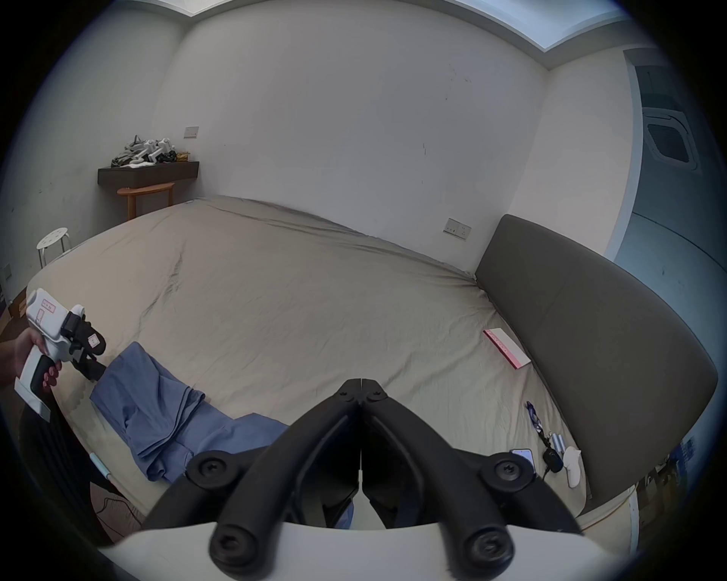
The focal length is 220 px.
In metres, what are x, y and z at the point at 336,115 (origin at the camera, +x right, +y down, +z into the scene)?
(-0.163, -1.070, 1.019)

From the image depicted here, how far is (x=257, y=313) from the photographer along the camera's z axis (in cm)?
48.6

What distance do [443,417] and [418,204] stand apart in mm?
1197

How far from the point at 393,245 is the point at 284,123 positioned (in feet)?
3.583

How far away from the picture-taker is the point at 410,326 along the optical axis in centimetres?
64.9

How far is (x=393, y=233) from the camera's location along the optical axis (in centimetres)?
136.2

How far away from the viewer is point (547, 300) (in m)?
0.695

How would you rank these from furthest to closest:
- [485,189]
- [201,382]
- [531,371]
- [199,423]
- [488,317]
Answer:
1. [485,189]
2. [488,317]
3. [531,371]
4. [201,382]
5. [199,423]

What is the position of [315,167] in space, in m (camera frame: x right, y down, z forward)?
(-0.300, -0.778, 1.193)

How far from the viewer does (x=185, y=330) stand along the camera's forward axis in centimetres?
35.7

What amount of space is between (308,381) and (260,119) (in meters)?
1.588

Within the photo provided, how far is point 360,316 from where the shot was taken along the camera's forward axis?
61.4 centimetres

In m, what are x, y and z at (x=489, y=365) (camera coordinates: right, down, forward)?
(0.405, 0.241, 0.593)

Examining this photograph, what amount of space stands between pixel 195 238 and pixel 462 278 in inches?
56.25

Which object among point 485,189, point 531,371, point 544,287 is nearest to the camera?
point 531,371

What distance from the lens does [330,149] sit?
1132mm

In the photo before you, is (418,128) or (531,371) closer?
(531,371)

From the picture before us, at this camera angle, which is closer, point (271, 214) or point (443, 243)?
point (271, 214)

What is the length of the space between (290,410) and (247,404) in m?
0.074

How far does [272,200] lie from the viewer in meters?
1.314

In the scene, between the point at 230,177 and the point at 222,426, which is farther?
the point at 230,177

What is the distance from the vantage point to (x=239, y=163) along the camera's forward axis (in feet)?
3.892

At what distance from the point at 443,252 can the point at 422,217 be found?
0.919 ft
